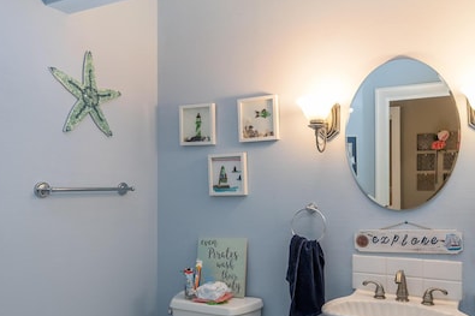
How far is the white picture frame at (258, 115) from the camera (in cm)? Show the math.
Edge pixels: (259, 95), (258, 142)
Actual size ~ 24.6 cm
Size in the image = sqrt((259 - 258)**2 + (142 - 95)**2) = 47 px
Focal length ~ 420 px
Distance = focal length * actual size / size in the image = 420 * 24.6 / 47 = 219.8 cm
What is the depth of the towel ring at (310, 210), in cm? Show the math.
Edge pixels: (316, 205), (317, 240)
Actual size ~ 17.6 cm
Size in the image = sqrt((317 - 316)**2 + (240 - 205)**2) = 35 px
Distance = focal length * actual size / size in the image = 420 * 17.6 / 35 = 211.2 cm
